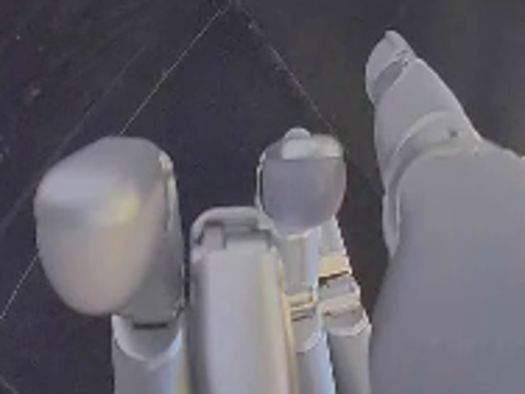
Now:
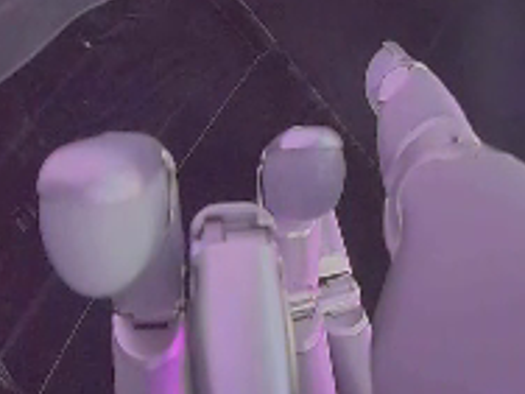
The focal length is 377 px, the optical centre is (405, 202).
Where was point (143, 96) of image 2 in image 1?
[99, 44]
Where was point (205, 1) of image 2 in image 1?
out of view
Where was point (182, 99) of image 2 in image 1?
[139, 50]
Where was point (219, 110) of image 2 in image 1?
[175, 63]
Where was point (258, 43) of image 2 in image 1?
out of view
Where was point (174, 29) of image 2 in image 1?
out of view
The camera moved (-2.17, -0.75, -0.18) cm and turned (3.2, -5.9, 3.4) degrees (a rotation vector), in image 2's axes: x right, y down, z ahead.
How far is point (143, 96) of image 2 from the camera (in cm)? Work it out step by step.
Match in image 1: (99, 44)
Lens distortion: too large to triangulate
Depth ≈ 67.7 cm
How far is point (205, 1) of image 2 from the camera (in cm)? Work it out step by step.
Match in image 1: out of view, so can't triangulate
Depth ≈ 73.5 cm
